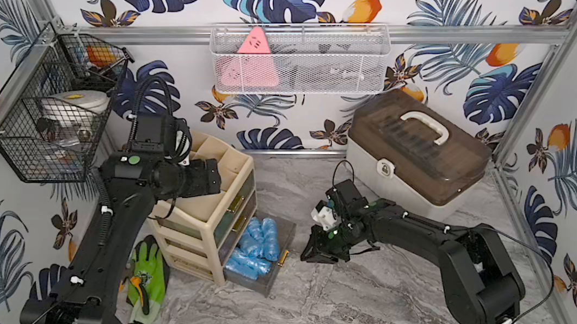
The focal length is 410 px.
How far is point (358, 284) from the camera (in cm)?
97.2
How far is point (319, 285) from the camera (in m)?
0.968
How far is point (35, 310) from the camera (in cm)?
43.5
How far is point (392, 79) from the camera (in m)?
1.088
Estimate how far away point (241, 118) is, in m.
1.193
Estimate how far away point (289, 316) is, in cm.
91.8
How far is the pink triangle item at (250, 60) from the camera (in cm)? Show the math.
Opposite edges: (250, 32), (250, 87)
Physical span ≈ 11.9 cm
Span in the image = 87 - 32 = 55 px
Distance from the camera = focal length * physical span / span in the image = 410 * 11.9 / 55 = 88.7 cm
